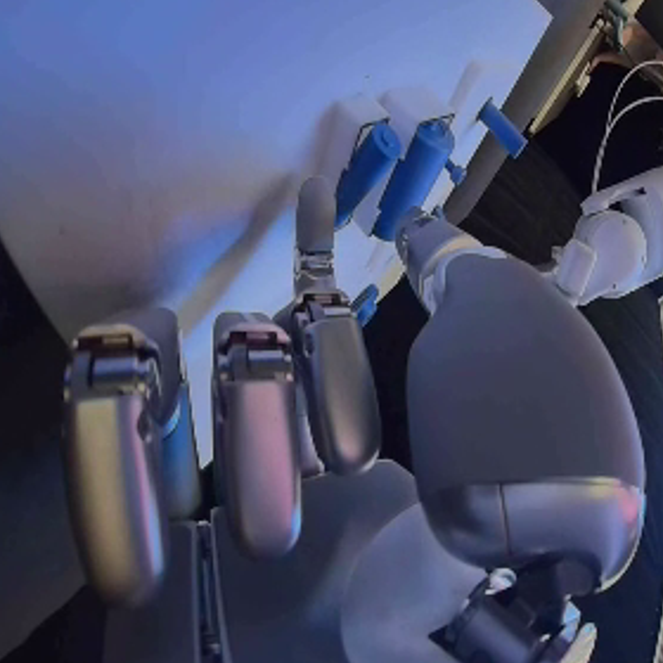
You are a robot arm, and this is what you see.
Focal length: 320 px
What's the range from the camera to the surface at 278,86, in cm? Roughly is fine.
about 8 centimetres
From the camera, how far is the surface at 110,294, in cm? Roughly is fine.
about 9 centimetres
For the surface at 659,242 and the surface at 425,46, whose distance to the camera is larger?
the surface at 659,242
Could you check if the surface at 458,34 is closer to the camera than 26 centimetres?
yes
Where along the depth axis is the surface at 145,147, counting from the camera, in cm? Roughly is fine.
about 7 centimetres
